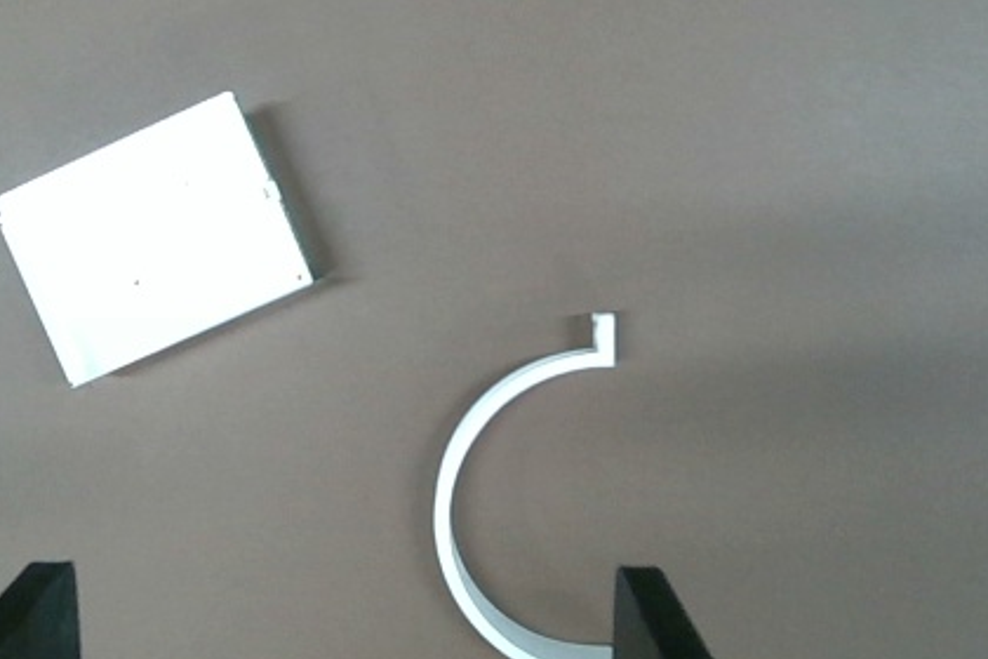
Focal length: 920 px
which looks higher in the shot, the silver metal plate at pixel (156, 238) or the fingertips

In the shot, the silver metal plate at pixel (156, 238) appears higher than the fingertips.

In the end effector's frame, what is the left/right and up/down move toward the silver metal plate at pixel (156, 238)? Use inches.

It's 4 inches to the left and 2 inches up.

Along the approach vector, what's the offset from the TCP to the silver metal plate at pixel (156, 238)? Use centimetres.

27 centimetres more.

